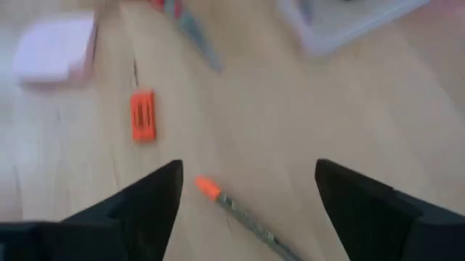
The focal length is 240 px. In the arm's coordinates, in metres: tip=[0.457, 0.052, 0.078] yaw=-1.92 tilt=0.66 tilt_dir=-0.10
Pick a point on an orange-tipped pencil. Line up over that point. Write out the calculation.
Orange-tipped pencil: at (236, 207)
Going straight down, the gripper lands at: (265, 183)
Gap right in the picture ≈ -0.024 m
Gap up in the picture ≈ -0.019 m
Picture right, in the arm's axes = (cos(yaw), sin(yaw)) = (cos(-1.92), sin(-1.92)) = (-0.342, -0.940)
Picture up, in the arm's axes = (-sin(yaw), cos(yaw)) = (0.940, -0.342)
Move = gap right · picture right + gap up · picture up = -0.024 · (-0.342, -0.940) + (-0.019) · (0.940, -0.342) = (-0.010, 0.029) m
Target = tip + move = (0.457, 0.052) + (-0.010, 0.029) = (0.447, 0.081) m
Distance to move = √((-0.010)² + 0.029²) = 0.031 m
Already lined up (within 0.02 m)? 0.031 ≥ 0.02, so no
